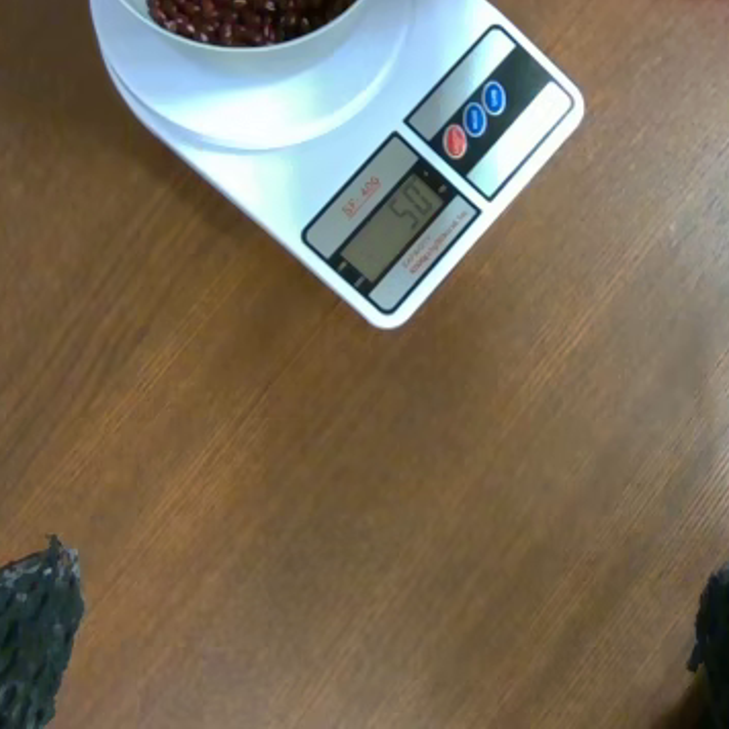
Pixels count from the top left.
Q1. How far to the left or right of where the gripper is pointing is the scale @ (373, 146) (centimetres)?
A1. Left: 1.2 centimetres.

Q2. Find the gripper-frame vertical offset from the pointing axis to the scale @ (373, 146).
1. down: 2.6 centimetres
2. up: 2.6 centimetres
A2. 2

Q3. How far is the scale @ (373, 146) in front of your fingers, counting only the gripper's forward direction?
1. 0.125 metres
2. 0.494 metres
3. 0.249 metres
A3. 3

